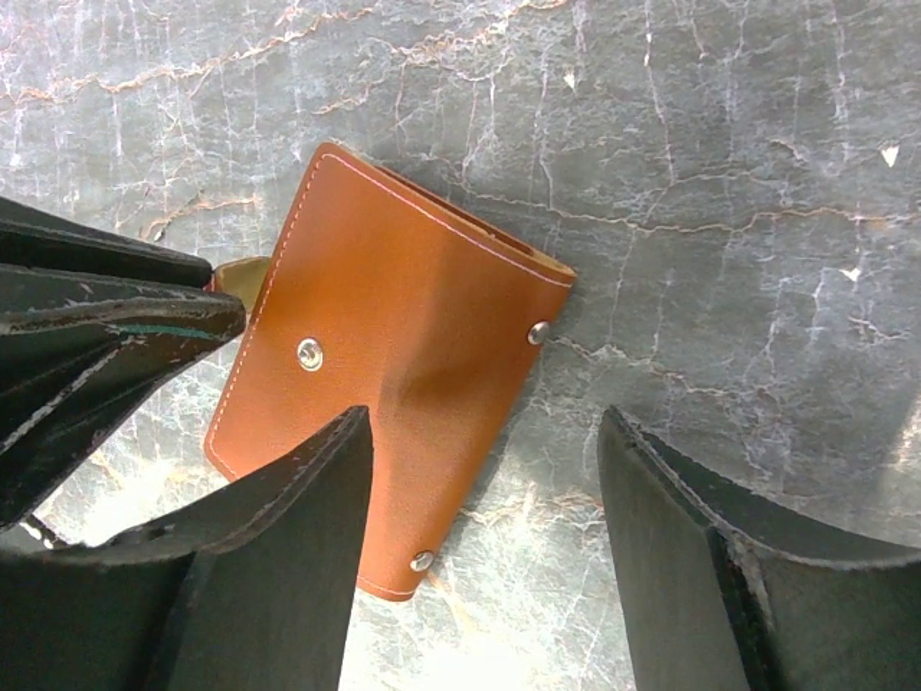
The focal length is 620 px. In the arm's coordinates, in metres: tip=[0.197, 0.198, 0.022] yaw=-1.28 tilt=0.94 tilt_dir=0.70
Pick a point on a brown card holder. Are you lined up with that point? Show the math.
Brown card holder: pixel (407, 298)
Going straight down, the gripper lands at: (496, 414)
Offset right in the image ≈ -0.021 m
Offset up in the image ≈ 0.029 m
Image right, in the arm's axes = (cos(yaw), sin(yaw)) = (cos(-1.28), sin(-1.28)) = (0.287, -0.958)
Image up, in the arm's axes = (-sin(yaw), cos(yaw)) = (0.958, 0.287)
Move = offset right × image right + offset up × image up = -0.021 × (0.287, -0.958) + 0.029 × (0.958, 0.287) = (0.022, 0.028) m
Target = tip + move = (0.197, 0.198) + (0.022, 0.028) = (0.219, 0.226) m
Length of the move = √(0.022² + 0.028²) = 0.036 m
Lined up (within 0.02 m)? 0.036 ≥ 0.02, so no
